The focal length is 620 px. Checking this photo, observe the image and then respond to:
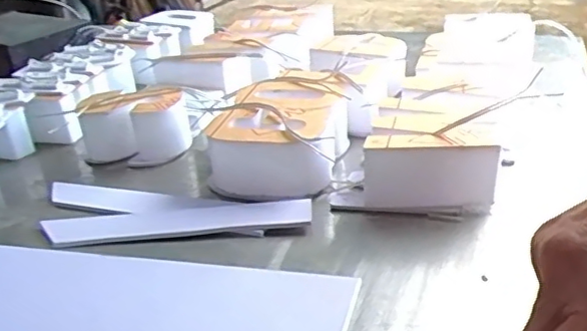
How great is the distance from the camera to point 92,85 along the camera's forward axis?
1.814ft

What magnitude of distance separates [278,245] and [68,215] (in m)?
0.15

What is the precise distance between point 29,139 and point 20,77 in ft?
0.22

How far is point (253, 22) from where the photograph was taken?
688mm

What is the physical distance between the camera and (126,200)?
17.07 inches

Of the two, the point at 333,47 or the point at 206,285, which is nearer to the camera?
the point at 206,285

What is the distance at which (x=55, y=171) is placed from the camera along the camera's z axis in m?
0.49

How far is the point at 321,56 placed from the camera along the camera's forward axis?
1.846 feet

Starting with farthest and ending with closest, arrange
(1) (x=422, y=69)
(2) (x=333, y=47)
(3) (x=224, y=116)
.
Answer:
1. (2) (x=333, y=47)
2. (1) (x=422, y=69)
3. (3) (x=224, y=116)

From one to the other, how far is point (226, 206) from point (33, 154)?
208 millimetres

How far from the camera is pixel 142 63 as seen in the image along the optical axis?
0.57m

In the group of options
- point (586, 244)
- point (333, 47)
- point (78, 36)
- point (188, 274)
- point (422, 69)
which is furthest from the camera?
point (78, 36)

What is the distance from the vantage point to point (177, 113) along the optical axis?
482 millimetres

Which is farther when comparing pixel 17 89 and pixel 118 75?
pixel 118 75

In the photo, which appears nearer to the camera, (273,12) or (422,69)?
(422,69)

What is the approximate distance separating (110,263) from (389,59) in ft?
0.97

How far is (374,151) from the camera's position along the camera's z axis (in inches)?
14.99

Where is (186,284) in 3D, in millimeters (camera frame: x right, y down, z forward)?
(-66, 74, 387)

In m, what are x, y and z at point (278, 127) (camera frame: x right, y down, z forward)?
(-0.010, -0.026, 0.425)

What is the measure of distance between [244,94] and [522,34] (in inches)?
10.60

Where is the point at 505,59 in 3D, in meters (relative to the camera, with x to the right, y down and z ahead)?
(0.185, -0.093, 0.544)

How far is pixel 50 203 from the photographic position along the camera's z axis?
436mm

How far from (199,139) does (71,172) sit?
10.8cm
